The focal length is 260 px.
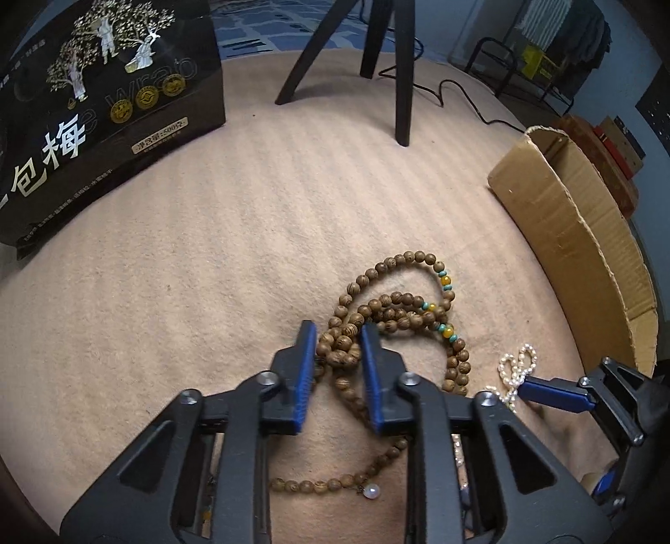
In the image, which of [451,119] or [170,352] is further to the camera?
[451,119]

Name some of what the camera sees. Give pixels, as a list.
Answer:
- black printed box (101, 105)
- long wooden bead necklace (402, 306)

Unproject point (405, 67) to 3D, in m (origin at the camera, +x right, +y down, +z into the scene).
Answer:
(0.056, -0.158, 0.157)

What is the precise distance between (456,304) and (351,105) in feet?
0.65

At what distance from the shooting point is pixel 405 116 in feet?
0.62

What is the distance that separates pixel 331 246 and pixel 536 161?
0.526 feet

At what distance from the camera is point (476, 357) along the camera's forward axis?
0.13 m

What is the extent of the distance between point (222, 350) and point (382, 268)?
9.2 cm

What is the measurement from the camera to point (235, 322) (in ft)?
0.38

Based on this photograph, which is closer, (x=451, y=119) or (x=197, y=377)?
(x=197, y=377)

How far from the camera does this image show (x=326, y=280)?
0.436 feet

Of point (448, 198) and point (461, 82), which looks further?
point (461, 82)

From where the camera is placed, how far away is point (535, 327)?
140 millimetres

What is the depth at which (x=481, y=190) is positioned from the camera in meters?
0.19

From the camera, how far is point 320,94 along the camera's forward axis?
21.5cm

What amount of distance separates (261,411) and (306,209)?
11.5 cm

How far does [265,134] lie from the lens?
17.6 centimetres

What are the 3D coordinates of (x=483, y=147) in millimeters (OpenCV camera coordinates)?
(161, -127, 227)
